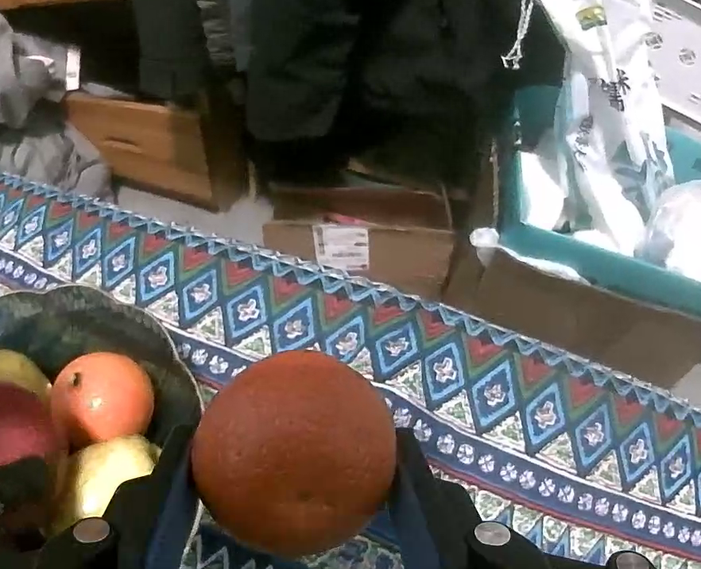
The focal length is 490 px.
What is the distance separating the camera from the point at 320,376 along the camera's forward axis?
0.099 metres

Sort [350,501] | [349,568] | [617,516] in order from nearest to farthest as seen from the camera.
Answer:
[350,501] → [349,568] → [617,516]

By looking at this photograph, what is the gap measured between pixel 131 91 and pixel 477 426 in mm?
842

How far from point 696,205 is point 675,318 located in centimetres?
12.0

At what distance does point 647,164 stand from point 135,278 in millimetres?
483

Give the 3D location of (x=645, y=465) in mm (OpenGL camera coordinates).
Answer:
(195, -111, -261)

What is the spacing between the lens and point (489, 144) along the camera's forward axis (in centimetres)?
55.4

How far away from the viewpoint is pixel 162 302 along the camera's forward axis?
1.058 ft

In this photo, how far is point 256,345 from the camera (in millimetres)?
307

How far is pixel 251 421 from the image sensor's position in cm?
9.3

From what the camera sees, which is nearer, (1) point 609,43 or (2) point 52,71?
(1) point 609,43

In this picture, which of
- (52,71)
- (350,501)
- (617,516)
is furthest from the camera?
(52,71)

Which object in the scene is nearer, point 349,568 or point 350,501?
point 350,501

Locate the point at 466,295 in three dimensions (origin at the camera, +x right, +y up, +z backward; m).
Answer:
(0.139, -0.012, -0.575)

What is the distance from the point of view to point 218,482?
0.299 ft

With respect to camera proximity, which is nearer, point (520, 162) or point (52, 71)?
point (520, 162)

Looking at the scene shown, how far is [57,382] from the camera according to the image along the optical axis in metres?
0.236

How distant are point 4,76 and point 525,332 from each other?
83.0 cm

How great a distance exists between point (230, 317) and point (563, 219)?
0.359m

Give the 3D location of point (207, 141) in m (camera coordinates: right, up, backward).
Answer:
(-0.231, 0.240, -0.767)

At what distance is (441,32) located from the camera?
0.491 meters

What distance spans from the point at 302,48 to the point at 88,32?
26.17 inches

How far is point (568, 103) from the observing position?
0.424 meters
